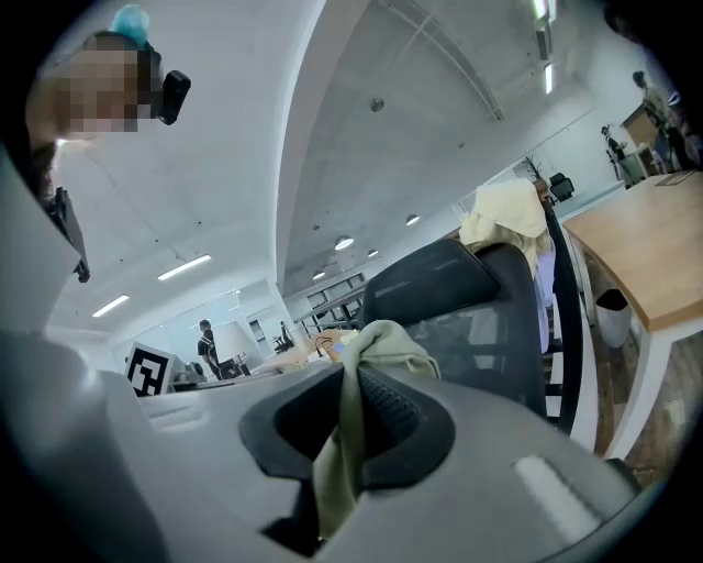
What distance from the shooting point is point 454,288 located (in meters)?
0.333

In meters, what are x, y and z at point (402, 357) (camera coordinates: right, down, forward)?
(0.039, 0.056, 0.114)

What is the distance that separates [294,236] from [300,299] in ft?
8.459

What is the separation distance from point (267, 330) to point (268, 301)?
842mm

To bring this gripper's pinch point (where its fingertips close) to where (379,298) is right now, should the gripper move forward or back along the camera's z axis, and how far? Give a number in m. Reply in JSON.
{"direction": "forward", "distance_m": 0.345}

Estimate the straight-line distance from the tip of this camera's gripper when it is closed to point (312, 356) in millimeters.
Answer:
720

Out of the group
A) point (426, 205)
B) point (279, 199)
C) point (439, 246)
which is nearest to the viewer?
point (439, 246)

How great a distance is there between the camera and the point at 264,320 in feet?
14.291

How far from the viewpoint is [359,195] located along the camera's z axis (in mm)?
4146

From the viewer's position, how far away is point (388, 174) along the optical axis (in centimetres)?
370.9

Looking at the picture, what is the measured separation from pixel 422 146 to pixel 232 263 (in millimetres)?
5606

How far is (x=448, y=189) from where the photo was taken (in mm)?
5059

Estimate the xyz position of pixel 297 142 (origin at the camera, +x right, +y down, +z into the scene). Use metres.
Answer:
(-0.393, -1.041, 0.987)

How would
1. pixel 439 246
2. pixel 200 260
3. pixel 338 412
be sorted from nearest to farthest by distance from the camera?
pixel 338 412, pixel 439 246, pixel 200 260

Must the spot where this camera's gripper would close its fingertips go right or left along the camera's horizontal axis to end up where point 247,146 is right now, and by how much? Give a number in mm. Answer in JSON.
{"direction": "left", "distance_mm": 1592}

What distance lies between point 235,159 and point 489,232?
335.2cm

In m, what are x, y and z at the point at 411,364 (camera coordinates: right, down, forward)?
(0.047, 0.062, 0.115)

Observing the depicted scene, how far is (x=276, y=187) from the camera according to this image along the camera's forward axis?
4.634 ft

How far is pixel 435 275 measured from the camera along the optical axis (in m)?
0.355

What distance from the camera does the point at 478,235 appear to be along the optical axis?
32.1cm

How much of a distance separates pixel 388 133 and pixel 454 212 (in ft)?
12.211

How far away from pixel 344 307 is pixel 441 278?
1.038 m

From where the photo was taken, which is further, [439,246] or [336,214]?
[336,214]

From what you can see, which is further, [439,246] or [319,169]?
[319,169]

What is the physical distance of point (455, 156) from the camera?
11.522 ft

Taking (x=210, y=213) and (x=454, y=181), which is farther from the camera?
(x=454, y=181)

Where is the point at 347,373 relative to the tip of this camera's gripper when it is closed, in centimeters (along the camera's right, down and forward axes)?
(0.5, 0.7, -0.5)
